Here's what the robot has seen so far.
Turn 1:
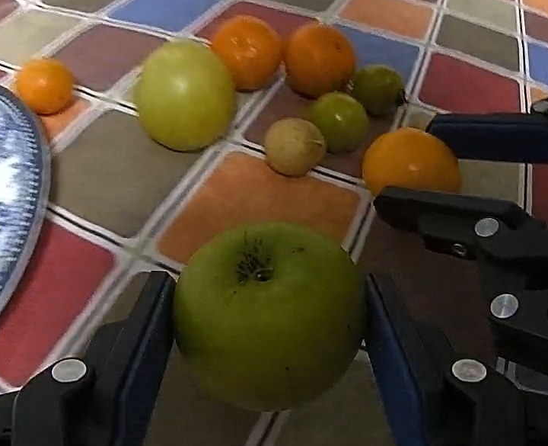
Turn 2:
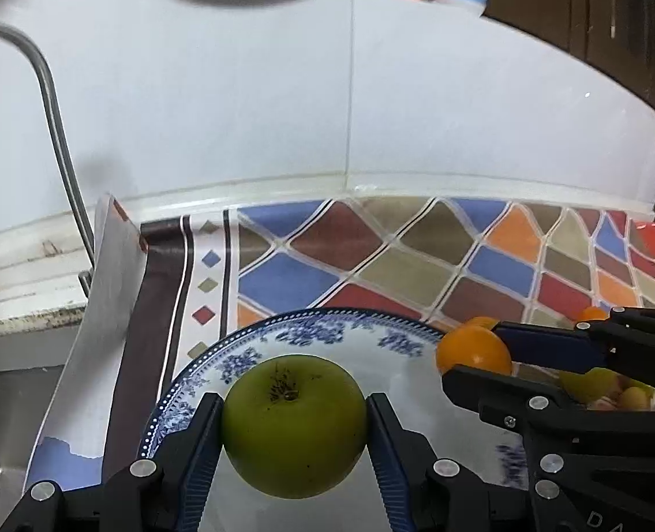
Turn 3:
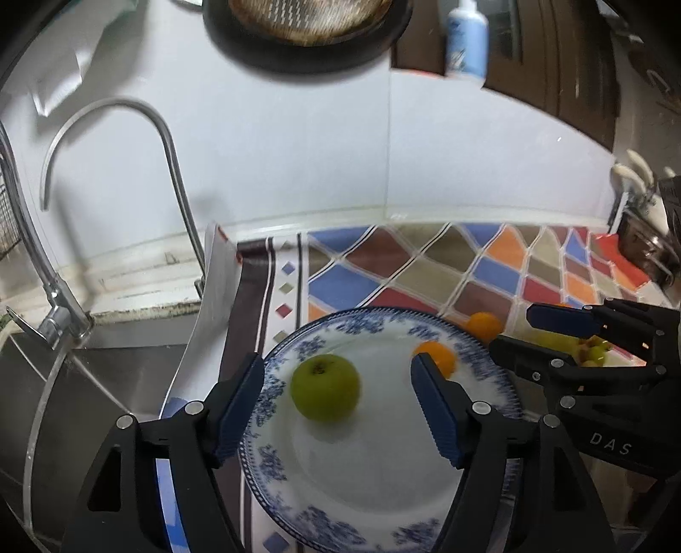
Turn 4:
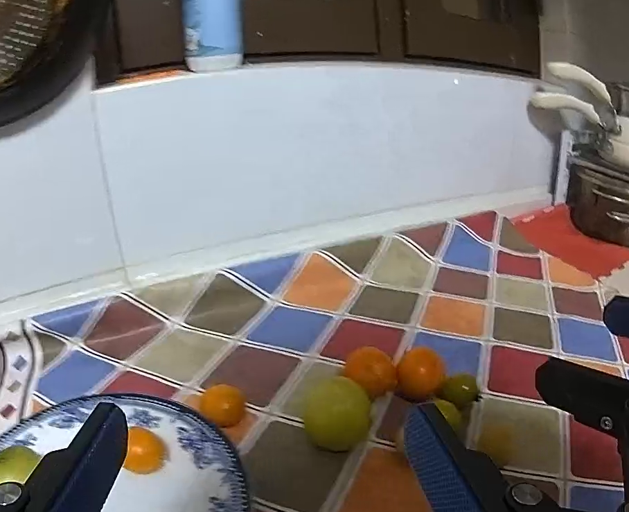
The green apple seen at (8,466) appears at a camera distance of 7.5 inches.
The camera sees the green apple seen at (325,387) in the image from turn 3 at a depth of 6.2 inches.
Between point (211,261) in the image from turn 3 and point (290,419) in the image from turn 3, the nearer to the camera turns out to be point (290,419) in the image from turn 3.
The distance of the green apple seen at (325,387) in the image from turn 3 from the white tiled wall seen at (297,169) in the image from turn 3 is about 9.8 inches.
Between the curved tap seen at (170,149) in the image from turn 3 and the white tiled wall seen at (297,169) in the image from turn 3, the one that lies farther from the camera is the white tiled wall.
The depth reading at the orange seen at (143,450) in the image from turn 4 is 9.6 inches.
